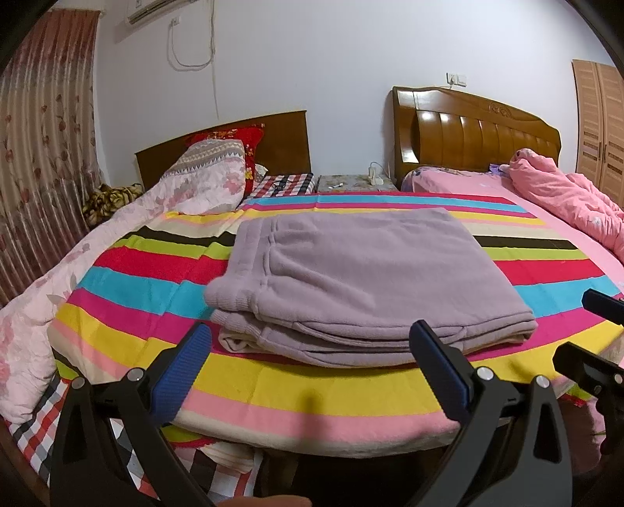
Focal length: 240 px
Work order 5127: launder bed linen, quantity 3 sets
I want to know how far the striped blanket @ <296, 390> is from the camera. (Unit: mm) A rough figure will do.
173 mm
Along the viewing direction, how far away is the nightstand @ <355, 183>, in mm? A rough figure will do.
1404 mm
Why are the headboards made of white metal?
They aren't; the headboards are brown and look wooden.
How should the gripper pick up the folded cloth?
Pinch the folded layers together and lift slowly.
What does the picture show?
A bedroom with two wooden-headboard beds, and a folded greyish-purple cloth lying on a colourful striped cover in front of the gripper jaws.
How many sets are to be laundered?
The work order says 3 sets.
